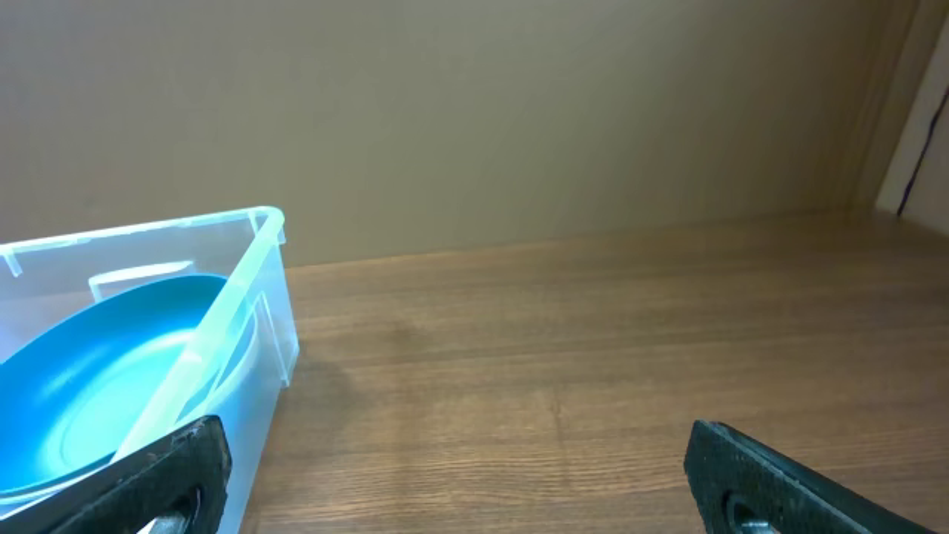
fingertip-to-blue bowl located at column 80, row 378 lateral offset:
left 12.5 in
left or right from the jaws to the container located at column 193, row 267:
left
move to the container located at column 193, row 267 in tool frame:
left 10.0 in, down 4.4 in, forward 12.6 in
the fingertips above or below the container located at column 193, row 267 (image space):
below
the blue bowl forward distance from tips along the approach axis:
9.4 in
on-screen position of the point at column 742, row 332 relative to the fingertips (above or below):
above
